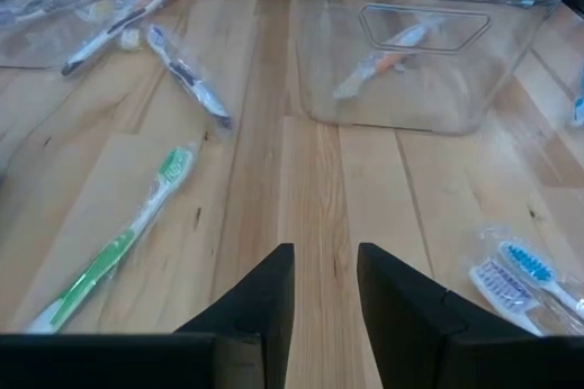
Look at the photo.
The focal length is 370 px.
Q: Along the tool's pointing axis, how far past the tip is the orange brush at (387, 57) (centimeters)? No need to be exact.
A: It's 16 cm.
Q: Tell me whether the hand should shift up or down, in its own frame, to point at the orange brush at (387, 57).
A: The gripper should go up.
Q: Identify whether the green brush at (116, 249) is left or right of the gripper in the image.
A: Left.
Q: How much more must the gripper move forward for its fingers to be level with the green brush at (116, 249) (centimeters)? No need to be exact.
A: Around 8 cm to go.
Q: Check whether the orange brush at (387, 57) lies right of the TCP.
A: yep
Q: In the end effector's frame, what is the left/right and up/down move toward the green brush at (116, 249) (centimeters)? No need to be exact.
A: The gripper should go 11 cm to the left and 5 cm down.
